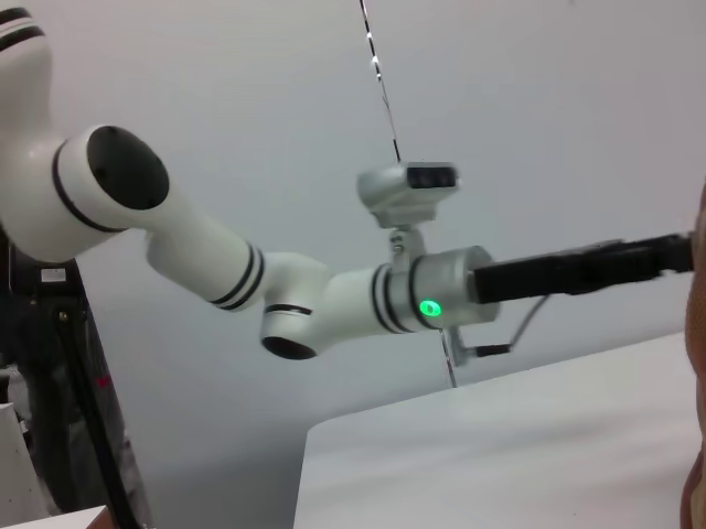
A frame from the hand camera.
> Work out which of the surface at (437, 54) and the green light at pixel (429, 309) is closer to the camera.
The green light at pixel (429, 309) is closer.
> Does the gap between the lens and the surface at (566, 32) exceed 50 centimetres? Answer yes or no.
Yes.
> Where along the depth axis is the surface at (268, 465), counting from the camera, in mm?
About 872 millimetres.
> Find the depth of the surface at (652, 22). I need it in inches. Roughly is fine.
Somewhere near 31 inches.
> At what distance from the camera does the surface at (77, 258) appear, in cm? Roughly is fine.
Maybe 83 centimetres.
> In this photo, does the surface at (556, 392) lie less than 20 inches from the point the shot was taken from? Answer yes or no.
No.
